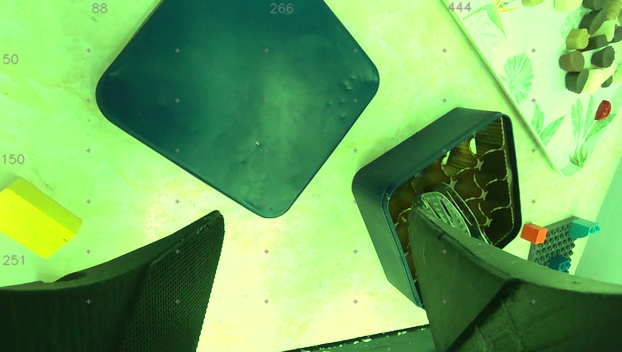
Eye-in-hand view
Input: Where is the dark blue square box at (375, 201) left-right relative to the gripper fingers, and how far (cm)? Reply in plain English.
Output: 5.8 centimeters to the right to line up with the dark blue square box at (375, 201).
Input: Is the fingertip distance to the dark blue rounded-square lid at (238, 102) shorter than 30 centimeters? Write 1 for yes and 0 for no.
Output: 1
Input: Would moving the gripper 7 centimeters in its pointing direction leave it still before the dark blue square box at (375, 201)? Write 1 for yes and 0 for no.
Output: 1
